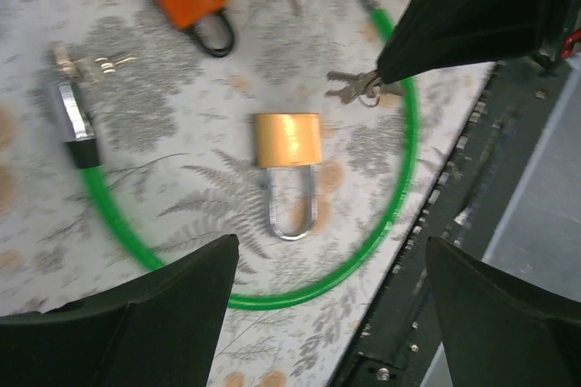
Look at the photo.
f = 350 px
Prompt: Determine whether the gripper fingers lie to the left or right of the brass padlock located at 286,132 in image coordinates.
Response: Right.

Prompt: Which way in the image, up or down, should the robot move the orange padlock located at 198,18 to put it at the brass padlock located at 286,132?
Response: Down.

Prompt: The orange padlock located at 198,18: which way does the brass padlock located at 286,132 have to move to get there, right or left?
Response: Left.

